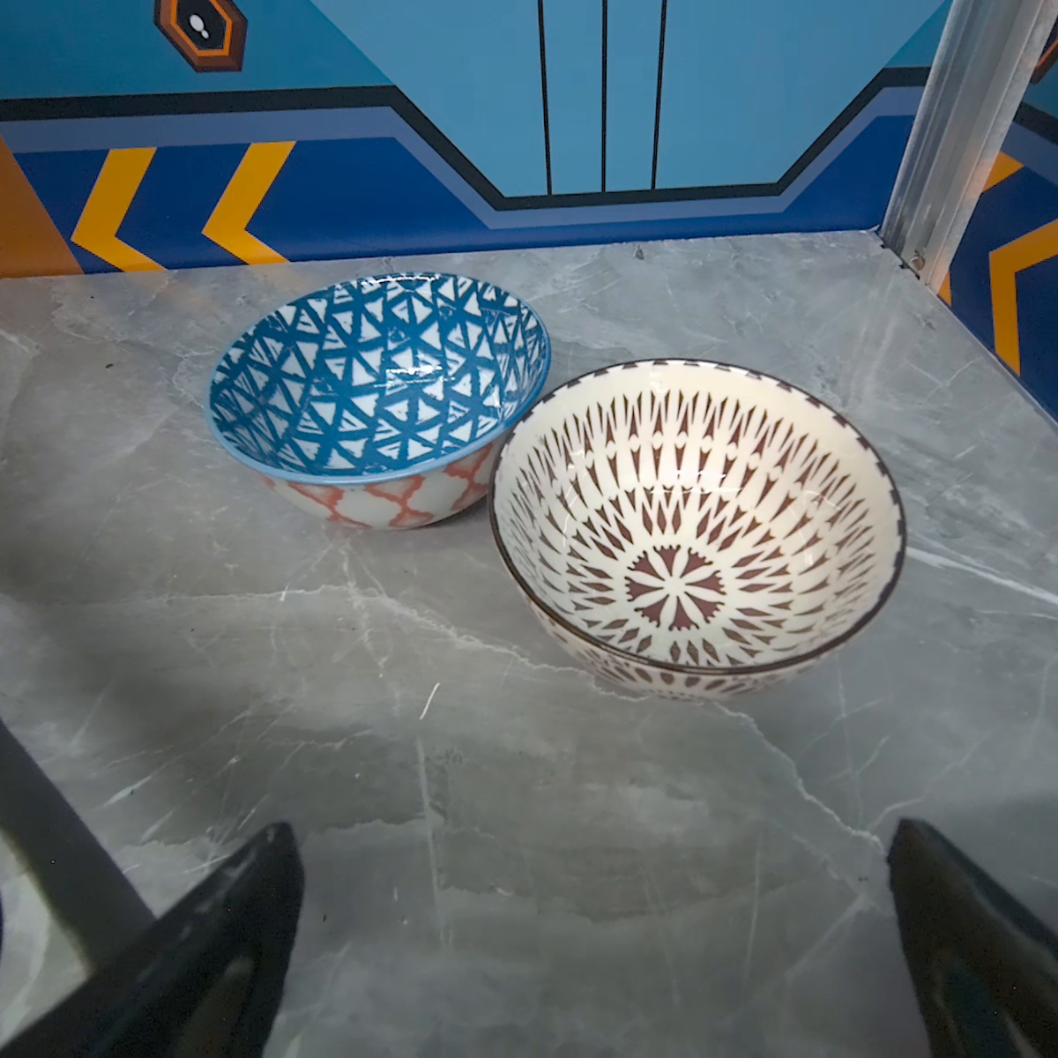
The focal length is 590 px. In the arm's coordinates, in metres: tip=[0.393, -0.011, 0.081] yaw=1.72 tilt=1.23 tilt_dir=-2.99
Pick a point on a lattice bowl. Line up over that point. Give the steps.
Lattice bowl: at (696, 522)
Where the gripper would land: (589, 945)
Gap right in the image ≈ 0.039 m
Gap up in the image ≈ 0.117 m
Image right, in the arm's axes = (cos(yaw), sin(yaw)) = (cos(1.72), sin(1.72)) = (-0.149, 0.989)
Image up, in the arm's axes = (-sin(yaw), cos(yaw)) = (-0.989, -0.149)
Move = gap right · image right + gap up · image up = 0.039 · (-0.149, 0.989) + 0.117 · (-0.989, -0.149) = (-0.122, 0.021) m
New position = tip + move = (0.393, -0.011) + (-0.122, 0.021) = (0.271, 0.010) m
Distance to move = √((-0.122)² + 0.021²) = 0.124 m
Lined up already (within 0.02 m)? 0.124 ≥ 0.02, so no
